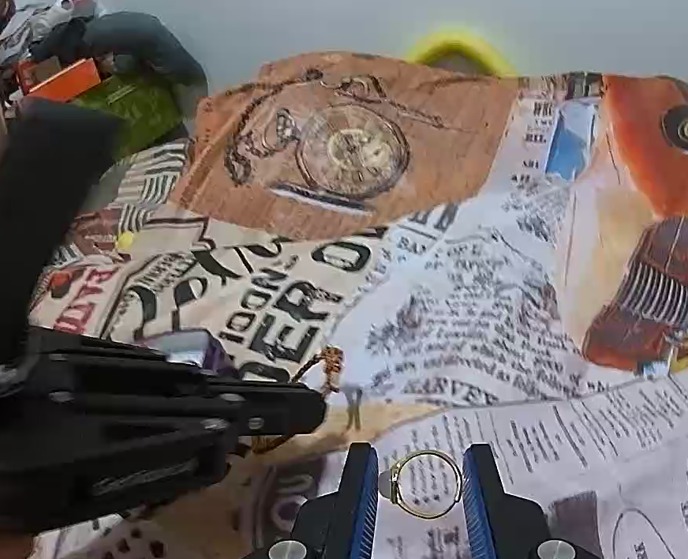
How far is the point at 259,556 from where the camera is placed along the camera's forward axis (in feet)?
0.246

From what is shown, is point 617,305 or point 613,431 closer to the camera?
point 613,431

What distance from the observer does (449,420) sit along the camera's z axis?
0.201 m

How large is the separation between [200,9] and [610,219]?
1.583 meters

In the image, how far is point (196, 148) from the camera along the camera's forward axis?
63.1 centimetres

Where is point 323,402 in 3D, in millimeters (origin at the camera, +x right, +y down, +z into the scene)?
(-9, 50, 197)

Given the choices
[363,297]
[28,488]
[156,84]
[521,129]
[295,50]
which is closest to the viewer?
[28,488]

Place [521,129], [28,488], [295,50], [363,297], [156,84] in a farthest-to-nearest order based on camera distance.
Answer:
1. [156,84]
2. [295,50]
3. [521,129]
4. [363,297]
5. [28,488]

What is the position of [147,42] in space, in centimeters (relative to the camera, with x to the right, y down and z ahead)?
(-67.1, -79.7, 139.5)

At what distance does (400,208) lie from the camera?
51.8 cm

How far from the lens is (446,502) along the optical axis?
17.4cm

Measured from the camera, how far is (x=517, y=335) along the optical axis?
0.250 m

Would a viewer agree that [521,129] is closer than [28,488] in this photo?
No

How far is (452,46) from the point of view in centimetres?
120.5

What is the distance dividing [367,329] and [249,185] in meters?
0.316

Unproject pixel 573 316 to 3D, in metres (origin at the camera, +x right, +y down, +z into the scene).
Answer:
(0.142, 0.021, 0.278)

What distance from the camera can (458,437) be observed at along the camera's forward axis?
0.194 m

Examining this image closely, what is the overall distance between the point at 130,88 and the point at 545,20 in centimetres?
131.3

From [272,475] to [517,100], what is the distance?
62.2 centimetres

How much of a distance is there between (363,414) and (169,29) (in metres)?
1.773

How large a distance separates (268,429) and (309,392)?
28 millimetres

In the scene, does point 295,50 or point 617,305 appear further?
point 295,50

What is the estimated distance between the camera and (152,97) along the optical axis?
62.57 inches
